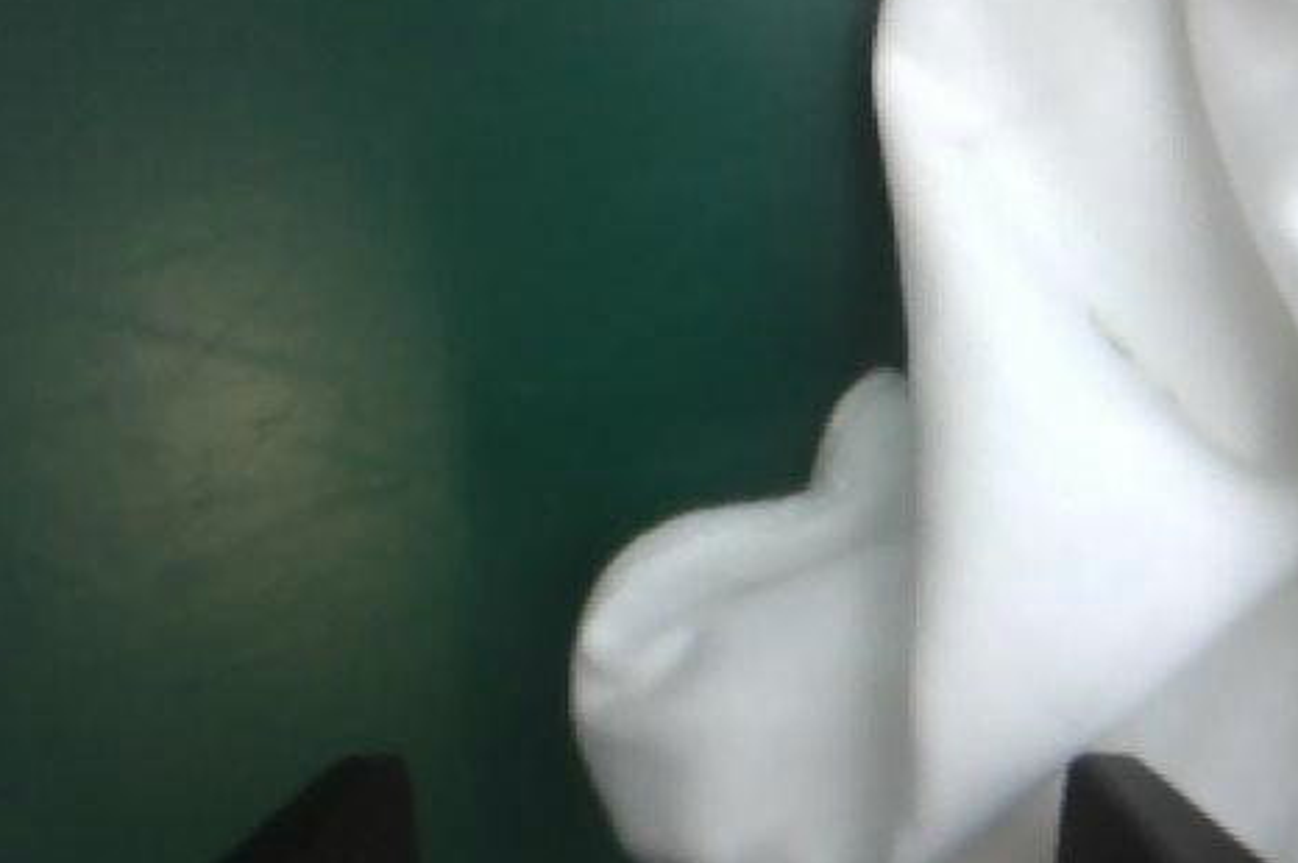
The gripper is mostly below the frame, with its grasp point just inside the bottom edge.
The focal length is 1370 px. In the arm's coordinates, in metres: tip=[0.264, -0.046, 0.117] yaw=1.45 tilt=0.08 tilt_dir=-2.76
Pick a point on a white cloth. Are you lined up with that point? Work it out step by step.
White cloth: pixel (1240, 491)
Going straight down, the gripper lands at: (756, 687)
Offset right in the picture ≈ 0.044 m
Offset up in the picture ≈ 0.028 m
Picture right, in the arm's axes = (cos(yaw), sin(yaw)) = (cos(1.45), sin(1.45)) = (0.121, 0.993)
Picture up, in the arm's axes = (-sin(yaw), cos(yaw)) = (-0.993, 0.121)
Move = offset right × picture right + offset up × picture up = 0.044 × (0.121, 0.993) + 0.028 × (-0.993, 0.121) = (-0.022, 0.047) m
Goal = tip + move = (0.264, -0.046) + (-0.022, 0.047) = (0.242, 0.001) m
Distance to move = √((-0.022)² + 0.047²) = 0.052 m
Lined up (within 0.02 m)? 0.052 ≥ 0.02, so no
